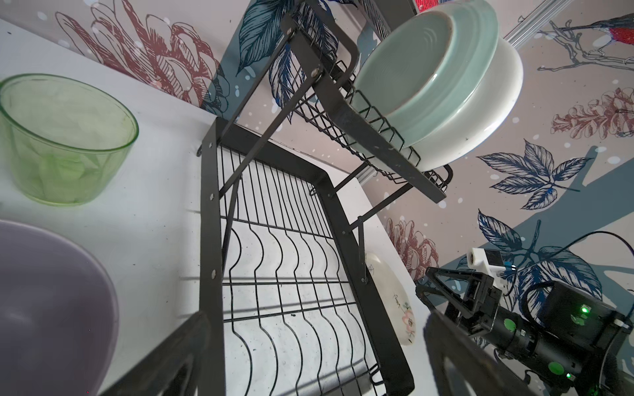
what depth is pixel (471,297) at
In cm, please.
about 32.5 cm
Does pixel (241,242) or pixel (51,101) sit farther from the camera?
pixel (241,242)
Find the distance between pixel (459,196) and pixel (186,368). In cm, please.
about 80.4 cm
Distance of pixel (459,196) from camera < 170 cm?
yes
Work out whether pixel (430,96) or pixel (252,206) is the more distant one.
pixel (252,206)
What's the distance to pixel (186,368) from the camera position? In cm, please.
about 8.0 cm
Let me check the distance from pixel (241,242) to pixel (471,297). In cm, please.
about 34.3 cm
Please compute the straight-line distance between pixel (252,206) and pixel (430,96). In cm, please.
about 29.3 cm
